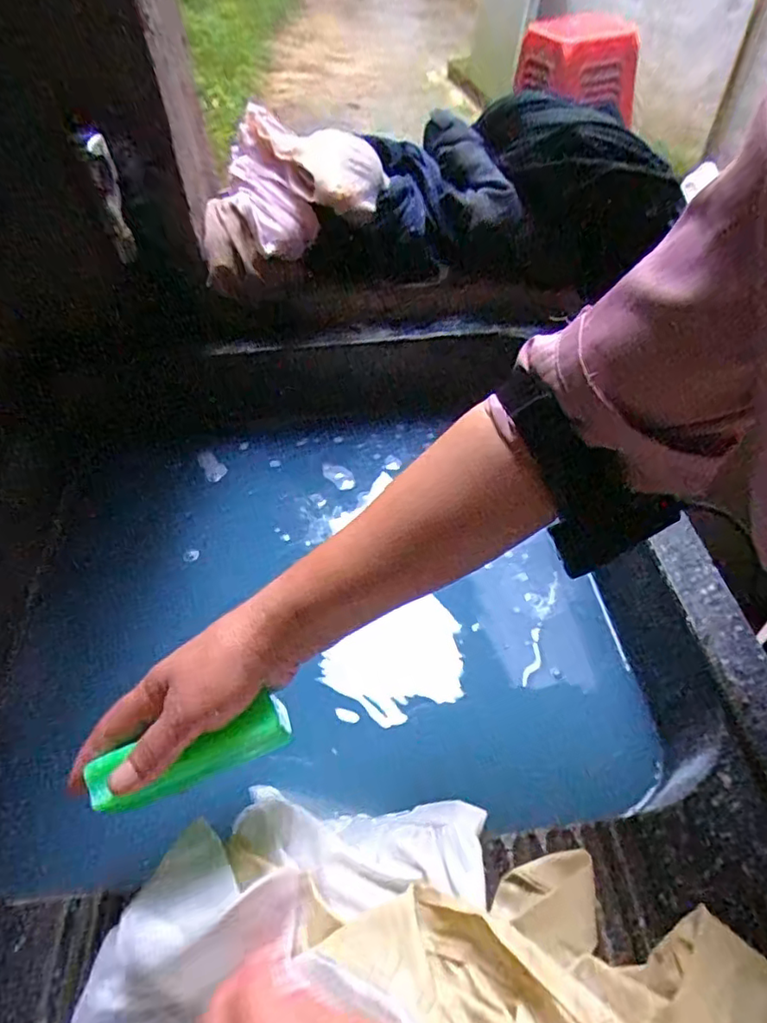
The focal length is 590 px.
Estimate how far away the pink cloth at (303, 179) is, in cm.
57.8
